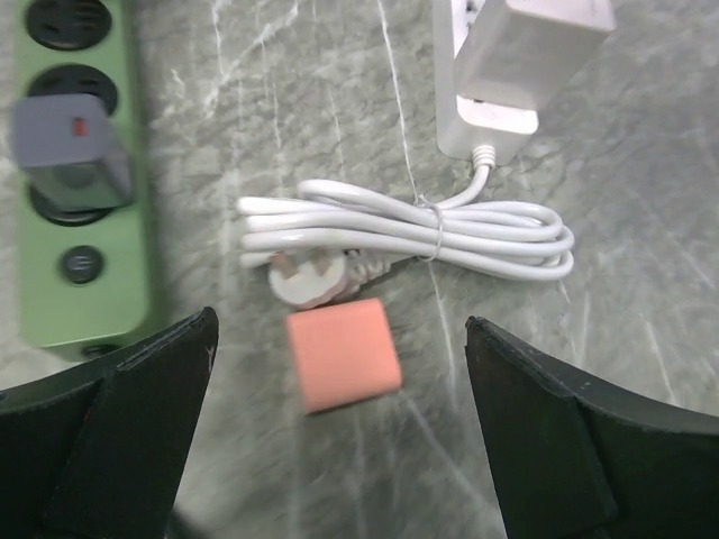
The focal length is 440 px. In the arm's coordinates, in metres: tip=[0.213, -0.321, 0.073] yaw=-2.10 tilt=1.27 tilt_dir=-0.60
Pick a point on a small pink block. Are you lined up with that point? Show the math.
Small pink block: at (343, 347)
Going straight down, the gripper lands at: (324, 346)
Offset right in the picture ~ 0.008 m
Offset up in the picture ~ 0.000 m
Picture right, in the arm's axes = (cos(yaw), sin(yaw)) = (cos(-2.10), sin(-2.10)) = (-0.505, -0.863)
Picture up, in the arm's axes = (-sin(yaw), cos(yaw)) = (0.863, -0.505)
Move = offset right * picture right + offset up * picture up = 0.008 * (-0.505, -0.863) + 0.000 * (0.863, -0.505) = (-0.004, -0.007) m
New position = tip + move = (0.213, -0.321) + (-0.004, -0.007) = (0.209, -0.328) m
Length of the move = sqrt((-0.004)**2 + (-0.007)**2) = 0.008 m
Lined up (within 0.02 m)? 0.008 < 0.02, so yes
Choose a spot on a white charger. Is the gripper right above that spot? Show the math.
White charger: at (522, 49)
Going straight down, the gripper lands at: (324, 346)
Offset right in the picture ~ 0.083 m
Offset up in the picture ~ 0.138 m
Picture right, in the arm's axes = (cos(yaw), sin(yaw)) = (cos(-2.10), sin(-2.10)) = (-0.505, -0.863)
Picture up, in the arm's axes = (-sin(yaw), cos(yaw)) = (0.863, -0.505)
Move = offset right * picture right + offset up * picture up = 0.083 * (-0.505, -0.863) + 0.138 * (0.863, -0.505) = (0.077, -0.141) m
New position = tip + move = (0.213, -0.321) + (0.077, -0.141) = (0.290, -0.462) m
Length of the move = sqrt(0.077**2 + (-0.141)**2) = 0.161 m
Lined up (within 0.02 m)? 0.161 >= 0.02, so no
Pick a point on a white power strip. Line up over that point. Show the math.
White power strip: at (470, 124)
Going straight down, the gripper lands at: (324, 346)
Offset right in the picture ~ 0.073 m
Offset up in the picture ~ 0.124 m
Picture right, in the arm's axes = (cos(yaw), sin(yaw)) = (cos(-2.10), sin(-2.10)) = (-0.505, -0.863)
Picture up, in the arm's axes = (-sin(yaw), cos(yaw)) = (0.863, -0.505)
Move = offset right * picture right + offset up * picture up = 0.073 * (-0.505, -0.863) + 0.124 * (0.863, -0.505) = (0.070, -0.126) m
New position = tip + move = (0.213, -0.321) + (0.070, -0.126) = (0.283, -0.447) m
Length of the move = sqrt(0.070**2 + (-0.126)**2) = 0.144 m
Already lined up (within 0.02 m)? 0.144 >= 0.02, so no
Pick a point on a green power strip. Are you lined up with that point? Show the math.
Green power strip: at (71, 320)
Going straight down, the gripper lands at: (324, 346)
Offset right in the picture ~ -0.096 m
Offset up in the picture ~ 0.004 m
Picture right, in the arm's axes = (cos(yaw), sin(yaw)) = (cos(-2.10), sin(-2.10)) = (-0.505, -0.863)
Picture up, in the arm's axes = (-sin(yaw), cos(yaw)) = (0.863, -0.505)
Move = offset right * picture right + offset up * picture up = -0.096 * (-0.505, -0.863) + 0.004 * (0.863, -0.505) = (0.052, 0.081) m
New position = tip + move = (0.213, -0.321) + (0.052, 0.081) = (0.265, -0.240) m
Length of the move = sqrt(0.052**2 + 0.081**2) = 0.096 m
Lined up (within 0.02 m)? 0.096 >= 0.02, so no
